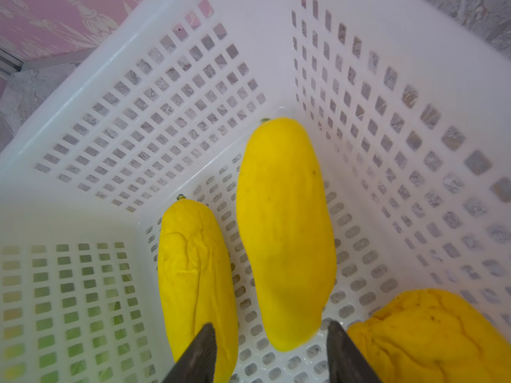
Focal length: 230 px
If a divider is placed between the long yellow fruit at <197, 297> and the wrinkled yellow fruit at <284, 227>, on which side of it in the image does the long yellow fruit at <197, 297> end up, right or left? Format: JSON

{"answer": "left"}

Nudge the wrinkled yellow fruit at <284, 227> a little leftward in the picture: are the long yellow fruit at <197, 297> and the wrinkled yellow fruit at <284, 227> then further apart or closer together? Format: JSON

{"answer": "closer together"}

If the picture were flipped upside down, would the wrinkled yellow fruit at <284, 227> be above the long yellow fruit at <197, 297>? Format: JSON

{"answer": "no"}

